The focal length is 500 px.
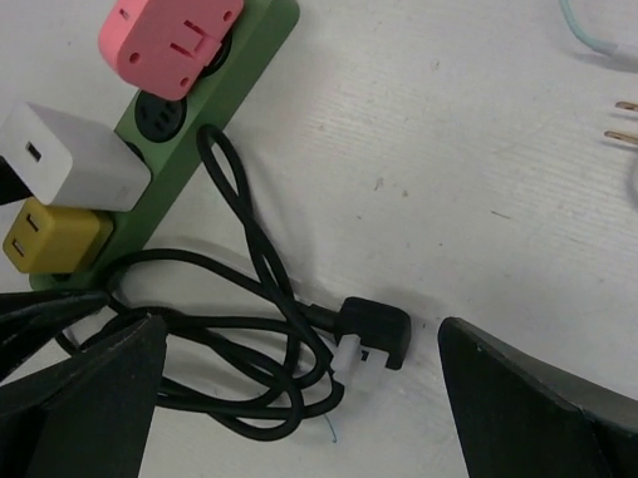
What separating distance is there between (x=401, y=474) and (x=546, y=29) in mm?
229

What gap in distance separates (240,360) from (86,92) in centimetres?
22.0

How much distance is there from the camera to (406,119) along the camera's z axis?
0.257m

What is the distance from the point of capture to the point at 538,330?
0.230m

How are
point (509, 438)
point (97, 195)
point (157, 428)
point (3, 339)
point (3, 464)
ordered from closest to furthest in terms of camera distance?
point (3, 464) < point (509, 438) < point (3, 339) < point (97, 195) < point (157, 428)

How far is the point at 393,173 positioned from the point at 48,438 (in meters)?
0.210

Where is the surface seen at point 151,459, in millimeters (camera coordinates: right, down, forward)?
(-113, 149, 319)

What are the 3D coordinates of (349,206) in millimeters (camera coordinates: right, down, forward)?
(16, -17, 268)

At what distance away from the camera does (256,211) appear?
0.291m

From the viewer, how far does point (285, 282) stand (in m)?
0.266

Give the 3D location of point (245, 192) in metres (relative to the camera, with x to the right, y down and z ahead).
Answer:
(-0.043, -0.027, 0.288)

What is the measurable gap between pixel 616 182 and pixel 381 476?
0.184 metres

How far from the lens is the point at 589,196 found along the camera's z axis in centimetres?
22.4

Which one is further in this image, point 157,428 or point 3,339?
point 157,428

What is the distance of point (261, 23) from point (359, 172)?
0.305ft

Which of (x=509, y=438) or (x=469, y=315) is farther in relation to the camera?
(x=469, y=315)

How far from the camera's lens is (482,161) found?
9.53 inches

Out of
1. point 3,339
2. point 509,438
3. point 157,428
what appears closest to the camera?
point 509,438

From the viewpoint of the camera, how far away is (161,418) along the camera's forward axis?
316mm

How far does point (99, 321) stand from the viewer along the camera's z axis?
338 mm

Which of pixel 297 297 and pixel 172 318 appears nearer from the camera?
pixel 297 297

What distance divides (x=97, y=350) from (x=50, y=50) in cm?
33.4

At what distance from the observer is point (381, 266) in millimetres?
260
